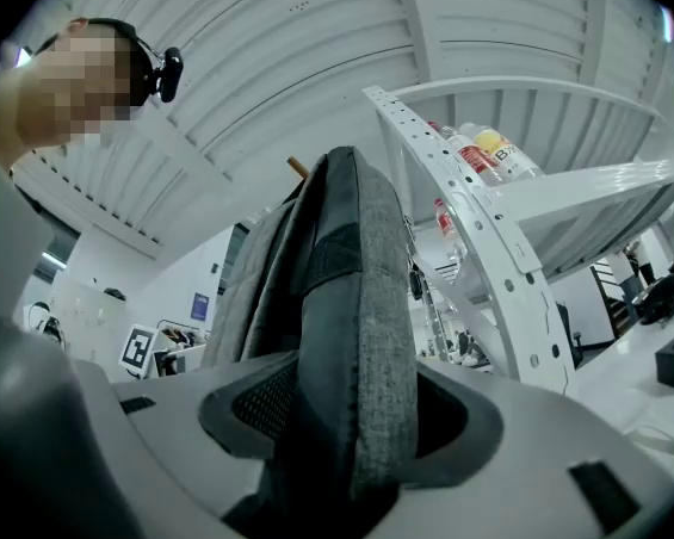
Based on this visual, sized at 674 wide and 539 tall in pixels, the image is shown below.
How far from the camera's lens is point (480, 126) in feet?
0.62

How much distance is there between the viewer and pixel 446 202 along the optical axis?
15.5cm

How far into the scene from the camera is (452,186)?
15.3 cm

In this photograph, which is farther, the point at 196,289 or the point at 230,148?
the point at 196,289

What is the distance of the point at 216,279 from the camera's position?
3191 millimetres

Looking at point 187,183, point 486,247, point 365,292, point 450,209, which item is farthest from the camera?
point 187,183

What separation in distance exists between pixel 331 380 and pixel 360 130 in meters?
1.59

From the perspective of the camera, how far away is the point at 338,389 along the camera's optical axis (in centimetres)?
7.2

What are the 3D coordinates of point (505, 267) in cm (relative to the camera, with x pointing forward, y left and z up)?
(10.6, -12.8, 0.0)

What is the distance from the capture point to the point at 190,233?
195.9 cm

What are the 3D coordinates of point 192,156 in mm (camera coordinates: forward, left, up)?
(1155, 1245, 933)

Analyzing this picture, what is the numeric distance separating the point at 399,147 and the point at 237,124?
4.397 feet

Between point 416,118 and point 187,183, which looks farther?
point 187,183

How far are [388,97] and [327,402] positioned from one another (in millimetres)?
520

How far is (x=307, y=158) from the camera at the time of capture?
136.3cm

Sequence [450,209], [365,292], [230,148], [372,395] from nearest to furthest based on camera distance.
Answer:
[372,395], [365,292], [450,209], [230,148]

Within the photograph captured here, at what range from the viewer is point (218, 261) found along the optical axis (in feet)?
10.88

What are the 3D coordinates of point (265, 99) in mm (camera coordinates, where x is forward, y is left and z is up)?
(932, 526, 1181)

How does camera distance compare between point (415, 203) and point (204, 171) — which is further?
point (204, 171)

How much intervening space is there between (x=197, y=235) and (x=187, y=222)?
0.21 metres

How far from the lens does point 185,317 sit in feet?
8.04

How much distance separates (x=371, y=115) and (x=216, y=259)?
3599 mm

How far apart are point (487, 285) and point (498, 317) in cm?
2.7
